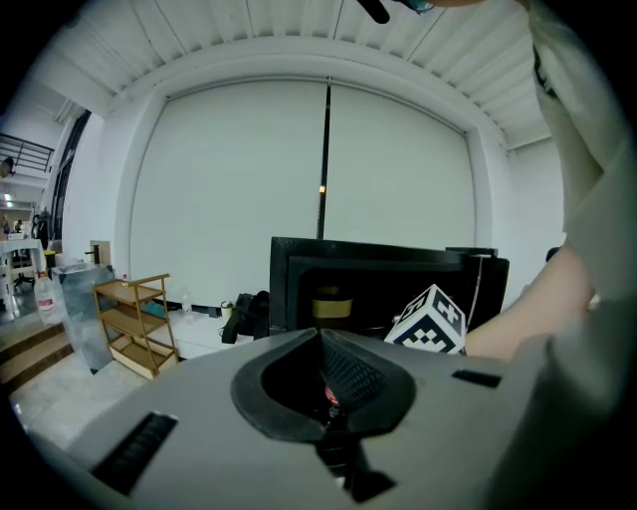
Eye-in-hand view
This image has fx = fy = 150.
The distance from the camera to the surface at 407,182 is 111.6 cm.
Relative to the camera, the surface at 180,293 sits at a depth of 98.1 cm.
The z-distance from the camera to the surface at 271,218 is 103.0 cm.
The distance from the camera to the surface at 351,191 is 107.0 cm.
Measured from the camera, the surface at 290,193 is 103.0 cm away.
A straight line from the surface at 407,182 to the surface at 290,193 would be 99.1 cm long.
